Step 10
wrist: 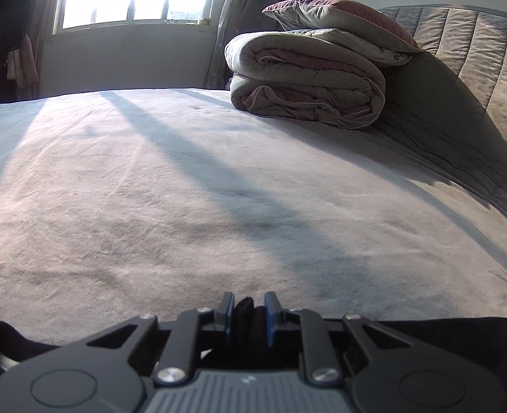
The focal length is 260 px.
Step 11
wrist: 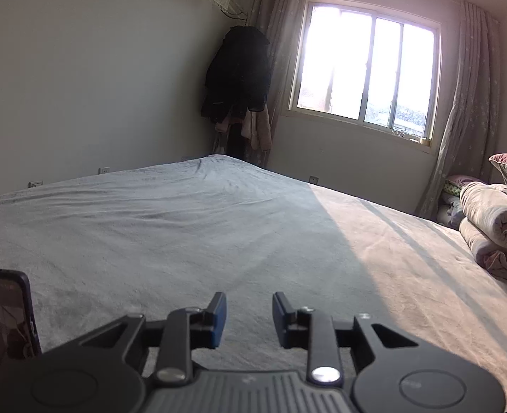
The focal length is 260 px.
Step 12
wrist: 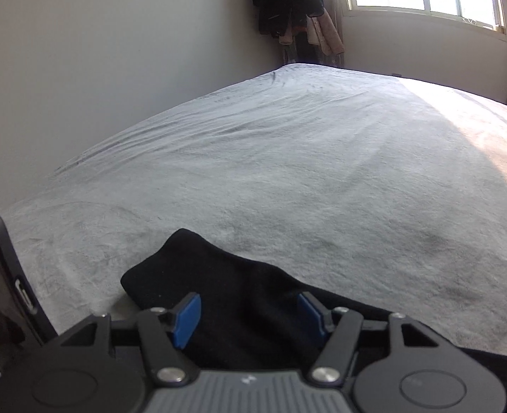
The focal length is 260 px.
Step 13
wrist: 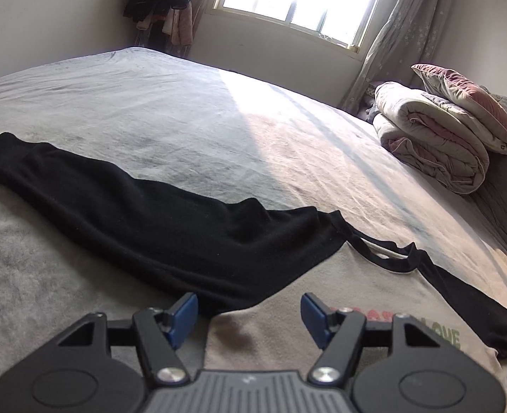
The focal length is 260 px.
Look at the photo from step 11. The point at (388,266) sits 56.8 cm from the camera.
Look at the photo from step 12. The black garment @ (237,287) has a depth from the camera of 20.6 cm.
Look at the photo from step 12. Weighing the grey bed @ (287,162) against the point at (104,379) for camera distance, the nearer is the point at (104,379).
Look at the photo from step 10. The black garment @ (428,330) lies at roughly 14.2 cm from the camera.
